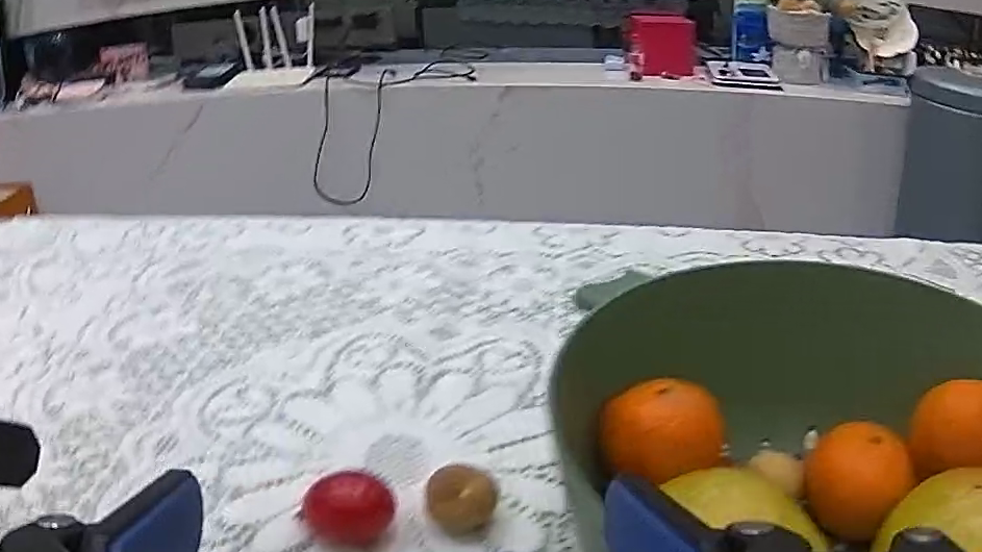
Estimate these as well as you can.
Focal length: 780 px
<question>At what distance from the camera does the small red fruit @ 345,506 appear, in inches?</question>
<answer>10.8 inches.</answer>
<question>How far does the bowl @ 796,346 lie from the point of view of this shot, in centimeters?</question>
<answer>29.4 centimeters.</answer>
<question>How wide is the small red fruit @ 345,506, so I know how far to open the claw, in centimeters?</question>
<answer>3.5 centimeters.</answer>
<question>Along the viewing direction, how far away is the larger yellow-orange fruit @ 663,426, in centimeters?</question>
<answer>24.4 centimeters.</answer>
